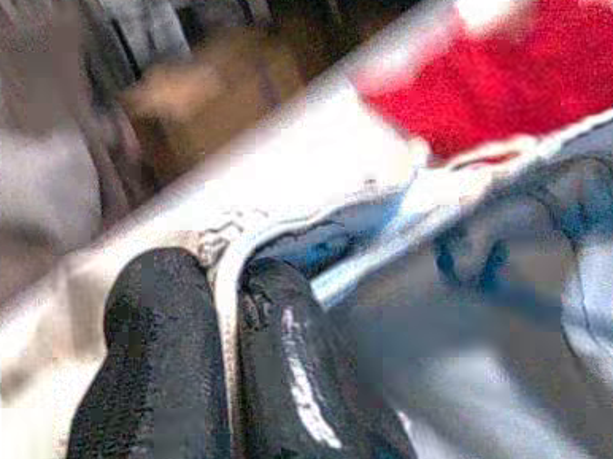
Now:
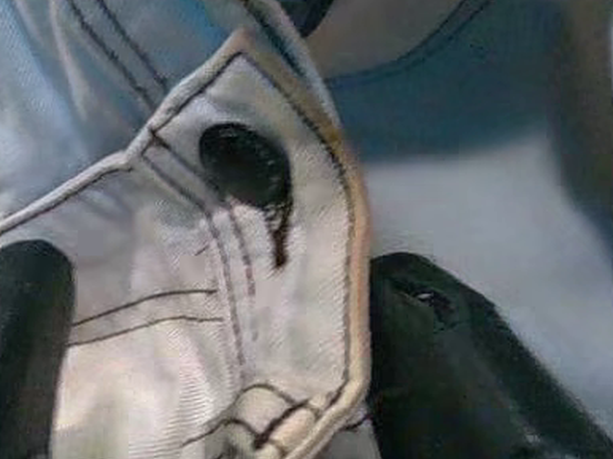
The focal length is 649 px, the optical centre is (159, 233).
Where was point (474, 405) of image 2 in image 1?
on the gripper
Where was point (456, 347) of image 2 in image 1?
on the gripper
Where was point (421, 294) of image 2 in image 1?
on the gripper
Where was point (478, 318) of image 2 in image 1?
on the gripper
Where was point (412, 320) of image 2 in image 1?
on the gripper
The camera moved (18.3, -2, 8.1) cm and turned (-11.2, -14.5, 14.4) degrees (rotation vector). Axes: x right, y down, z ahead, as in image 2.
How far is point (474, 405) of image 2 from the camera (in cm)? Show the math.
Match in image 1: it moves with the camera, so can't triangulate
Depth ≈ 6.6 cm
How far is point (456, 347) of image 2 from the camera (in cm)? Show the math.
Match in image 1: it moves with the camera, so can't triangulate
Depth ≈ 7.1 cm
